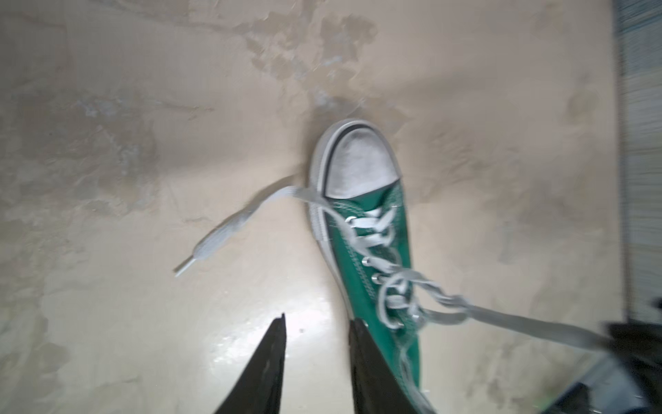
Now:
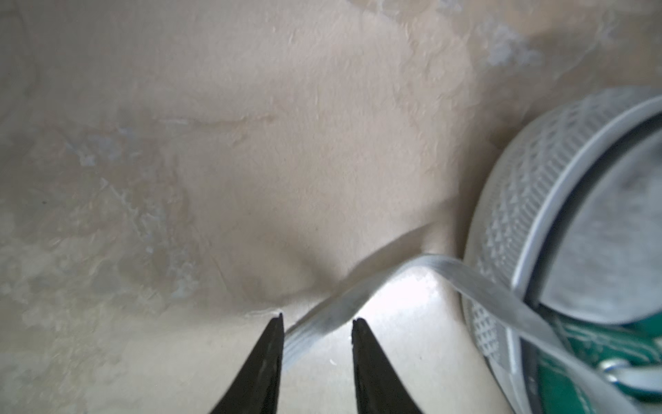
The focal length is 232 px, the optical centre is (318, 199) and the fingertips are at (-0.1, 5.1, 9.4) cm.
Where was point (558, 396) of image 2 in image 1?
[337, 239]
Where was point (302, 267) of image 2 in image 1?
[222, 192]
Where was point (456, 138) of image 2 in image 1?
[304, 135]
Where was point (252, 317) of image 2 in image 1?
[188, 222]
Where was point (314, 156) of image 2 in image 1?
[233, 132]
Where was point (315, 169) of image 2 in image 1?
[234, 139]
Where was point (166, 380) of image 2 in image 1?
[118, 266]
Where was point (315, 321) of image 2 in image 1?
[229, 223]
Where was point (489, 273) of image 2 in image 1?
[312, 188]
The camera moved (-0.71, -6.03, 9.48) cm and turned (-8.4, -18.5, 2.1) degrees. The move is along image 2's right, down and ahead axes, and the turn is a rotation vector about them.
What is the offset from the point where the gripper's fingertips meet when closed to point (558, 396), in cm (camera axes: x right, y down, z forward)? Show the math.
Match in image 1: (337, 239)
Lens distortion: small
Without the rotation = (337, 239) rotated by (8.4, 18.5, -2.1) degrees = (418, 204)
Disparity in y = 204 - 396 = -192 px
Pixels from centre = 204 - 199 = 5 px
Depth = (focal length * move down - pixels from centre * move ahead) / disparity = (232 * (-6.03) - 5 * 9.48) / (-192) = (-1398.96 - 47.4) / (-192) = -1446.36 / (-192) = 7.5 cm
Right of the camera ~ 7.7 cm
Down from the camera ~ 6.0 cm
Offset = (right, down, depth) - fingertips = (7.7, 6.0, 7.5) - (-0.1, 5.1, 9.4) = (7.8, 0.9, -1.9) cm
If I closed now, would that point be between the fingertips? no
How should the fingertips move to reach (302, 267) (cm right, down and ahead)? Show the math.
Match in image 1: (222, 192)
Lens distortion: small
Without the rotation = (222, 192) rotated by (8.4, 18.5, -2.1) degrees = (300, 161)
Disparity in y = 161 - 267 = -106 px
Pixels from centre = 161 - 199 = -38 px
Depth = (focal length * move down - pixels from centre * move ahead) / disparity = (232 * (-6.03) - (-38) * 9.48) / (-106) = (-1398.96 - (-360.24)) / (-106) = -1038.72 / (-106) = 9.8 cm
Right of the camera ~ -0.7 cm
Down from the camera ~ 2.7 cm
Offset = (right, down, depth) - fingertips = (-0.7, 2.7, 9.8) - (-0.1, 5.1, 9.4) = (-0.6, -2.4, 0.4) cm
If I closed now, would that point be between the fingertips? no
